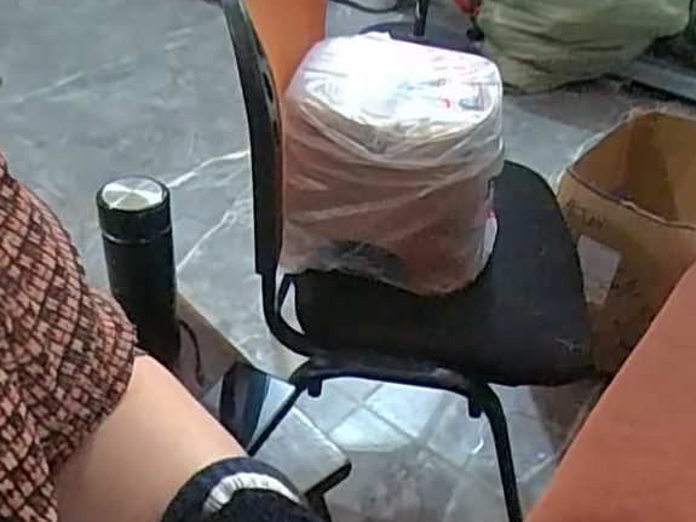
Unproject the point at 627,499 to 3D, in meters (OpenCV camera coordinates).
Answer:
(0.119, 0.101, 0.320)

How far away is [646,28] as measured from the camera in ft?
6.12

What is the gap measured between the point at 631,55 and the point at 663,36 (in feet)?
0.40

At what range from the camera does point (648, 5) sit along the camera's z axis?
1.80 m

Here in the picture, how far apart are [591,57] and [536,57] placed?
0.15 meters

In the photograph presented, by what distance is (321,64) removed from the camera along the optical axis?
3.156 ft

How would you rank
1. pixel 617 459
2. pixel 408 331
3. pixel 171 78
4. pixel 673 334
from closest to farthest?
pixel 617 459, pixel 673 334, pixel 408 331, pixel 171 78

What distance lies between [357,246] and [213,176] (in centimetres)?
113.1

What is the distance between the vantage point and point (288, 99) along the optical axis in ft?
2.94

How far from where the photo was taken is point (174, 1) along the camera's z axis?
274.7 cm

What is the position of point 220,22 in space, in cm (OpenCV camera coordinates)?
(-40.4, -76.0, 249.6)

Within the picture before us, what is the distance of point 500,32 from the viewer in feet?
7.05

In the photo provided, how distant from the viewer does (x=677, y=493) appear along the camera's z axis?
0.33m

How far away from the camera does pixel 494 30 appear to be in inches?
84.99

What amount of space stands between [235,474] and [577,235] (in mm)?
1056

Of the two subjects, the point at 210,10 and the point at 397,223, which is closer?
the point at 397,223

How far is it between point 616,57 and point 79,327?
2.02 meters

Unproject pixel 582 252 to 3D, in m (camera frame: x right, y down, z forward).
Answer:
(0.386, -0.014, 1.253)

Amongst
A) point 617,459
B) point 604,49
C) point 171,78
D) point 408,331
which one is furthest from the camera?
point 171,78

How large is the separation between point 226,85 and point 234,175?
1.905ft

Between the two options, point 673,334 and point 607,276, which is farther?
point 607,276

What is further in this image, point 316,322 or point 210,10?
point 210,10

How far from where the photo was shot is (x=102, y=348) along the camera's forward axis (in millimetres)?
301
